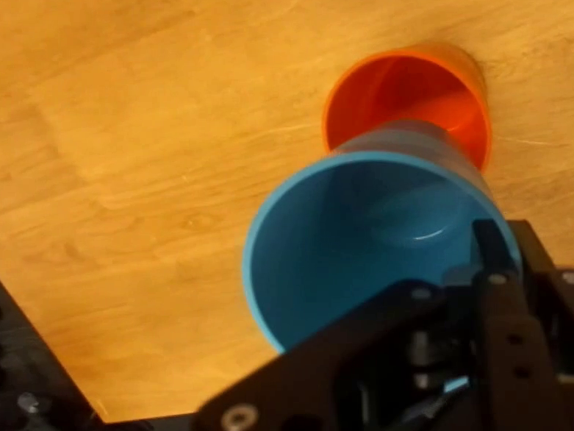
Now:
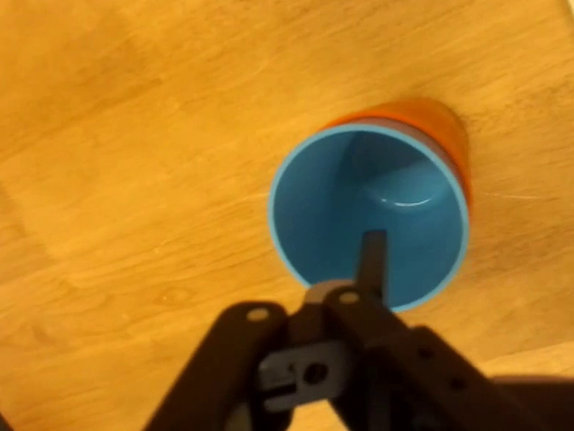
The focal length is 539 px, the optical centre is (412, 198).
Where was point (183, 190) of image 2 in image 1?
[211, 120]
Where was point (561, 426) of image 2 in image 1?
on the gripper
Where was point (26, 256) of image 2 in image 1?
[59, 177]
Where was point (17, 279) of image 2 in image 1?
[50, 198]
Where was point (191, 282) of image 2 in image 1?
[215, 209]
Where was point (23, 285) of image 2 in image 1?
[55, 205]
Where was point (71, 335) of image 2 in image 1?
[100, 254]
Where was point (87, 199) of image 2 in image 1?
[119, 125]
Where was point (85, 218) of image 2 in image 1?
[117, 143]
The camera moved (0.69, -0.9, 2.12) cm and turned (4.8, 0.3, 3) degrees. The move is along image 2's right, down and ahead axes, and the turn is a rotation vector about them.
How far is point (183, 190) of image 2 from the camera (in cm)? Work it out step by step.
Match in image 1: (211, 120)
Lens distortion: small
Corrected for the turn = (211, 120) rotated by (-4.8, -0.3, -3) degrees = (207, 176)
Parallax in x = 207 − 183 = 24 px
Pixels from centre = 207 − 412 = -205 px
Depth = (focal length × move right − pixels from centre × move ahead) ÷ parallax = (539 × 0.69 − (-205) × 2.12) ÷ 24 = (371.91 − (-434.6)) ÷ 24 = 806.51 ÷ 24 = 33.6 cm
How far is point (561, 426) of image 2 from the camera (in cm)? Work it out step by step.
Match in image 1: it moves with the camera, so can't triangulate
Estimated depth ≈ 8.3 cm
